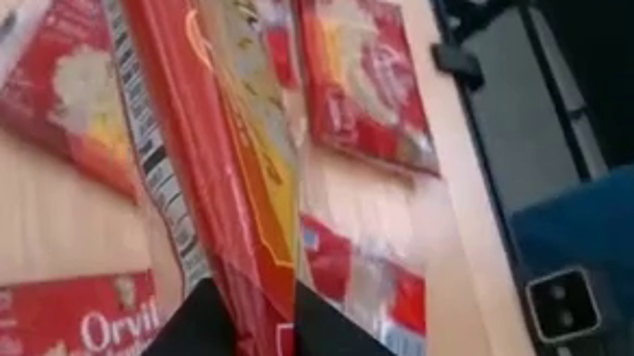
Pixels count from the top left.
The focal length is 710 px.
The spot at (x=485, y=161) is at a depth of 572mm.
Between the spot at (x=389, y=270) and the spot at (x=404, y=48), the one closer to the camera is the spot at (x=389, y=270).
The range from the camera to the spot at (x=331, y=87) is 479mm.
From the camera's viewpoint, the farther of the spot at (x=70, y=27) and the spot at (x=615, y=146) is the spot at (x=615, y=146).
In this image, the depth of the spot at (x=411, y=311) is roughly 430mm.
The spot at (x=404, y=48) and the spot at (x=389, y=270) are 197mm apart.
